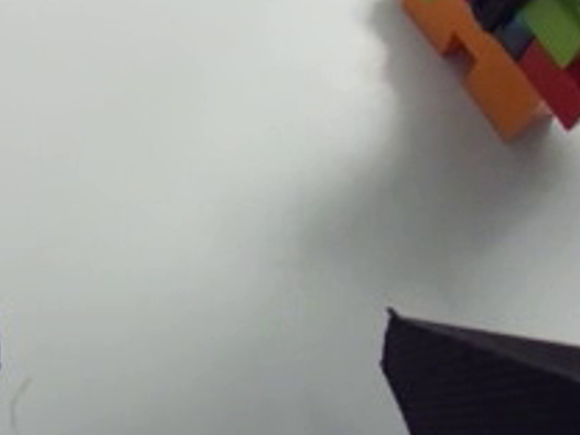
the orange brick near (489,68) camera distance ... 24.0 cm
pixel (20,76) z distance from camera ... 25.5 cm
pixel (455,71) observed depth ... 26.4 cm
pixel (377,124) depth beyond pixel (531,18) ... 5.6 cm
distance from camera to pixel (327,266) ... 23.4 cm
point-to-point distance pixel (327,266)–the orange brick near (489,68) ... 10.1 cm
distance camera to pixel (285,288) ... 23.0 cm
